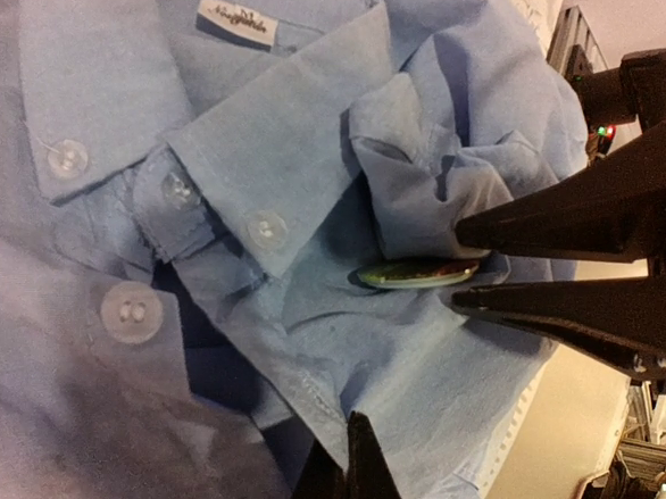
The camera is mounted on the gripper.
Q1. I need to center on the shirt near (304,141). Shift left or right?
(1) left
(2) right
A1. (1)

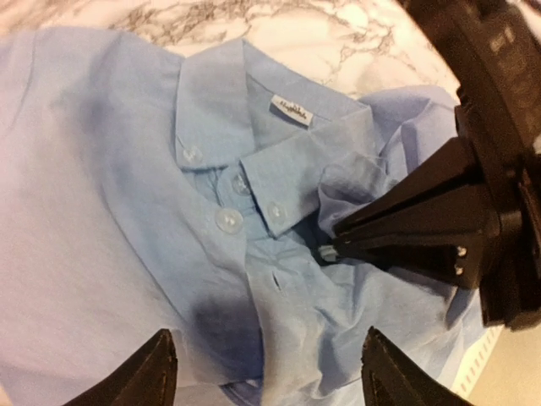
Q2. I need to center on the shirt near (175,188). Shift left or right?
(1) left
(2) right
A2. (1)

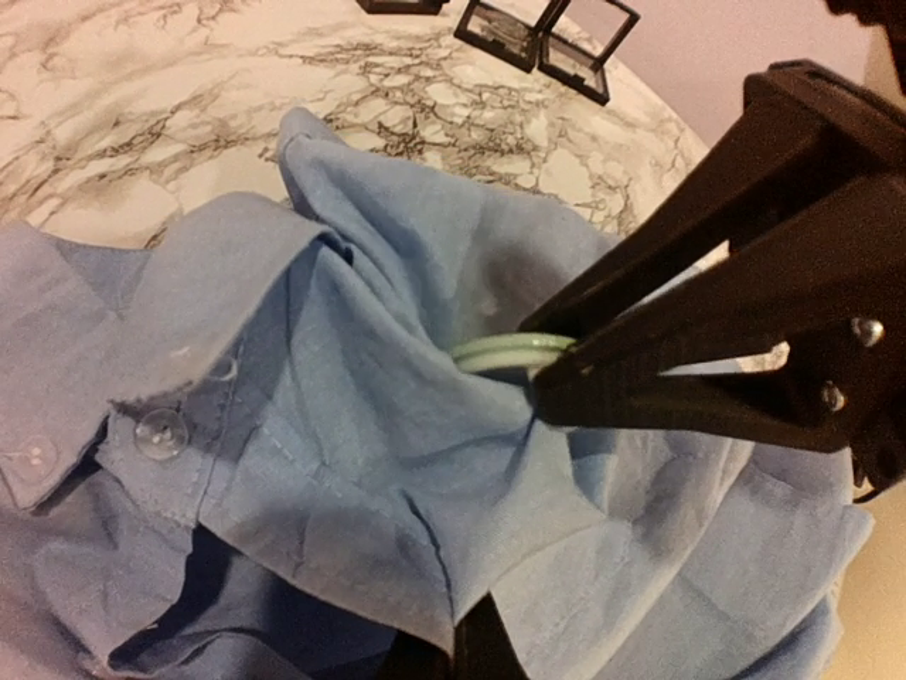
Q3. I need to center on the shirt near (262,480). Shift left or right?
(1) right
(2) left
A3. (2)

